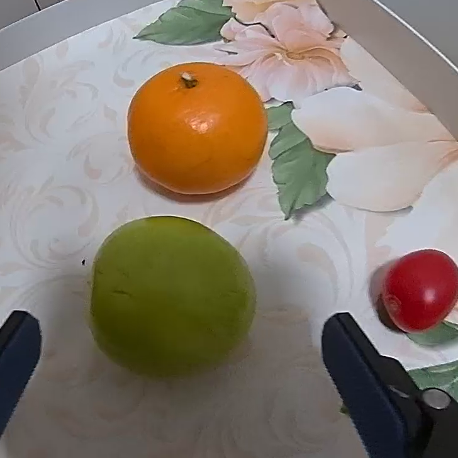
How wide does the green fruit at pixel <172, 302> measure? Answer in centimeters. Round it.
5 centimeters
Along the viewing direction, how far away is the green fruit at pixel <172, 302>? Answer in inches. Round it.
4 inches
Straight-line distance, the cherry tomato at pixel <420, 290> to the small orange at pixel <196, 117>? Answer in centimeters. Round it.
10 centimeters
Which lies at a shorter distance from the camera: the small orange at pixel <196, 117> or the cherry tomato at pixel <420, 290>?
the cherry tomato
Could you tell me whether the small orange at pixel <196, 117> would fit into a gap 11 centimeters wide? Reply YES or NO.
YES
